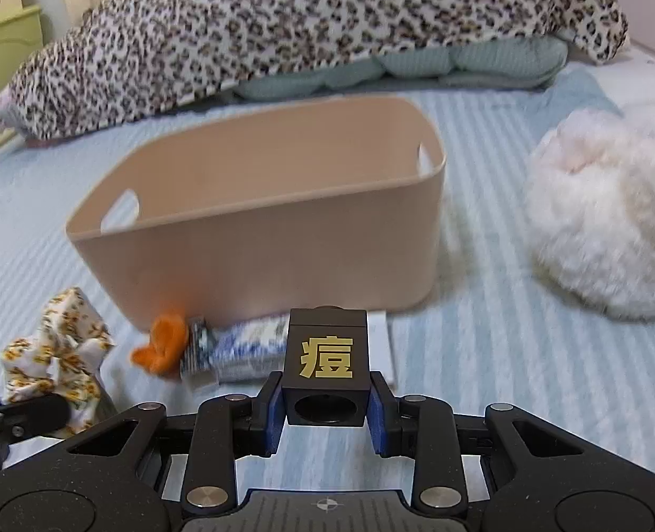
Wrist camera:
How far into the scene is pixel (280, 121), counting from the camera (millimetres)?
About 388 mm from the camera.

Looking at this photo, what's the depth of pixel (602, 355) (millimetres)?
About 241 mm.

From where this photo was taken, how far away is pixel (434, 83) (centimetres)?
Its depth is about 70.7 cm.

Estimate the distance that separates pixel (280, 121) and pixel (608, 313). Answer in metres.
About 0.357 m, straight-line.

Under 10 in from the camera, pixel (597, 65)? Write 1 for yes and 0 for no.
0

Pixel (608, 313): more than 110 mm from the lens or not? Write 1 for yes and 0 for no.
1

